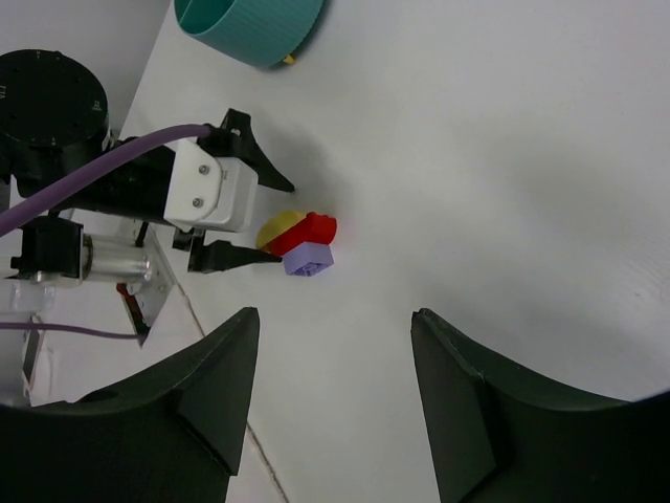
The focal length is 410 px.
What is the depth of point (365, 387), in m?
0.338
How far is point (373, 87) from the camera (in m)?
0.359
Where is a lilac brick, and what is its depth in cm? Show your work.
Position in the image: (308, 259)
Opposite edges: (285, 267), (330, 252)
Apparent size = sqrt((330 - 285)**2 + (267 - 252)**2) = 47 px
Real size ~ 4.2 cm
Depth = focal length * real size / apparent size = 410 * 4.2 / 47 = 36.6 cm
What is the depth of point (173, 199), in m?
0.244
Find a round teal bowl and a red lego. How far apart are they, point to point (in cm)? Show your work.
Round teal bowl: pixel (257, 31), depth ~ 37.4 cm
Red lego: pixel (317, 230), depth ~ 35.4 cm
Offset in the image plane ~ 19.1 cm
Depth offset = 37.4 - 35.4 = 2.0 cm
Straight-line distance = sqrt(offset in the image plane**2 + depth offset**2) = sqrt(19.1**2 + 2.0**2) = 19.2 cm
